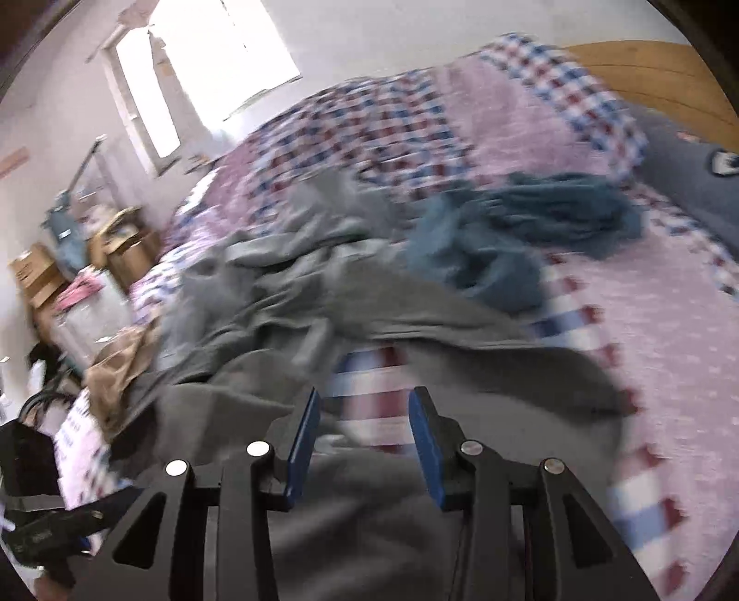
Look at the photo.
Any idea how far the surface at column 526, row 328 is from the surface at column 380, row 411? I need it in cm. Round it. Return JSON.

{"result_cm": 15}

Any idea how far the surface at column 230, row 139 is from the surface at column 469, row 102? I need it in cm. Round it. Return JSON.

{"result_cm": 104}

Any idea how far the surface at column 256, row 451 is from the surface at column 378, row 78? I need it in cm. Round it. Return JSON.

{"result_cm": 93}

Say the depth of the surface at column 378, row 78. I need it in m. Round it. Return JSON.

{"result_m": 0.61}

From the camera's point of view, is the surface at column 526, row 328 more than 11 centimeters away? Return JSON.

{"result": true}

